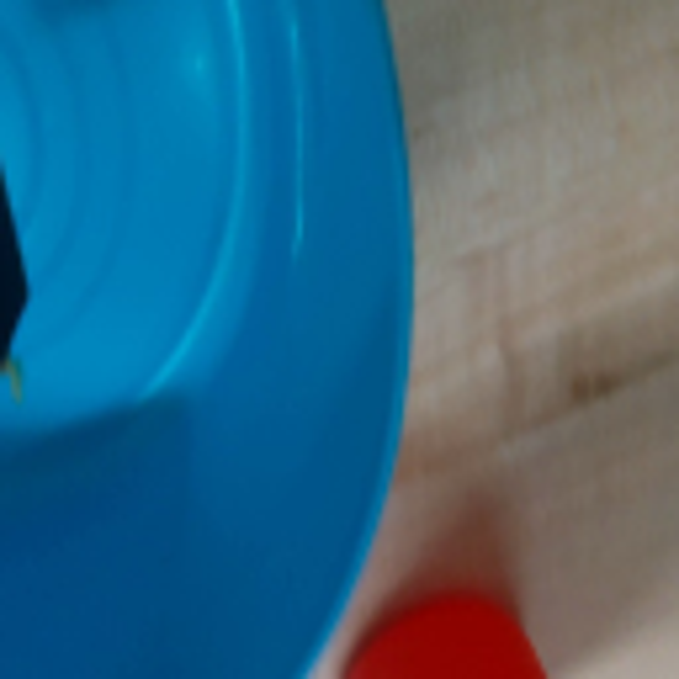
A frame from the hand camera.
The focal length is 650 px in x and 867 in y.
larger camera distance the red cup at pixel (x=437, y=639) or the bowl at pixel (x=188, y=320) ... the red cup
the spot at pixel (x=230, y=251) distance from lens ... 118 millimetres
direct distance the red cup at pixel (x=437, y=639)–the spot at pixel (x=230, y=251) ... 83 millimetres
camera distance the spot at pixel (x=559, y=533) minus the spot at pixel (x=188, y=352) ... 39 millimetres
camera range to the spot at pixel (x=575, y=358) ... 142 millimetres
the spot at pixel (x=580, y=135) distance to camera ... 123 millimetres
